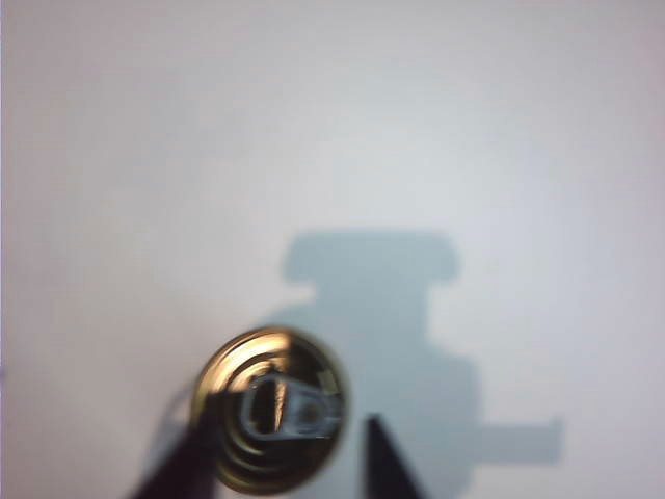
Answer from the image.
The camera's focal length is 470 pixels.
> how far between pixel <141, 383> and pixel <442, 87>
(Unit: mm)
Pixel <141, 383> and pixel <442, 87> are 218 millimeters apart.
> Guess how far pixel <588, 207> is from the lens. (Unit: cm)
From the viewpoint of this photo, pixel <588, 207> is 24.5 centimeters away.
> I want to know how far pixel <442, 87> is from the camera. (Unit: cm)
Pixel <442, 87> lies at roughly 25.7 centimeters from the camera.
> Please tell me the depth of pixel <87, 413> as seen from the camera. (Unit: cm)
Looking through the camera, pixel <87, 413> is about 23.3 centimeters away.
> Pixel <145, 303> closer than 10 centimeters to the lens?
no
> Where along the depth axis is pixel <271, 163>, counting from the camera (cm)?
In camera coordinates, pixel <271, 163> has a depth of 25.3 centimeters.
